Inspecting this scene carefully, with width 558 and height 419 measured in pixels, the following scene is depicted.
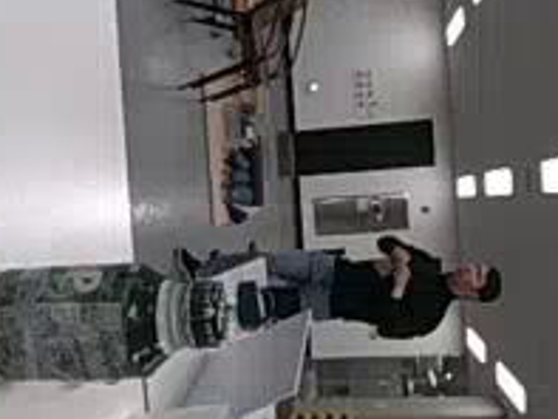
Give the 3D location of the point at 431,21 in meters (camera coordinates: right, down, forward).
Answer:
(1.831, -2.274, 7.553)

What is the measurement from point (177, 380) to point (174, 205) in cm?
300.5

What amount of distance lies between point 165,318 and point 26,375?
8.9 centimetres

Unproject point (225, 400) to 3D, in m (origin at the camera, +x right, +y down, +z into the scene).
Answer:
(-0.090, 0.315, 0.997)

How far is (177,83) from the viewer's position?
4.179 metres

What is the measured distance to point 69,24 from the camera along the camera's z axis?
1.572ft

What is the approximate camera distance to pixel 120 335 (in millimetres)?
318

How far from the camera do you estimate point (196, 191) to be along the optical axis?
4.532 metres

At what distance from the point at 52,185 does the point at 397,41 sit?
765.4 cm

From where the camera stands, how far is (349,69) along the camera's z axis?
304.39 inches

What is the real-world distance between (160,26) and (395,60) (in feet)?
14.500

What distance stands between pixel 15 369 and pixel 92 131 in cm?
23.6

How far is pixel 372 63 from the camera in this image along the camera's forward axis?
7697 millimetres

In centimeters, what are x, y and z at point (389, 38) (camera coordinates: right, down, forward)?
(133.7, -209.7, 763.5)

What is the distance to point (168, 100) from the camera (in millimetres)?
3982

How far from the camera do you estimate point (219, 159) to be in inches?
195.13

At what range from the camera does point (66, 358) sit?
0.326m
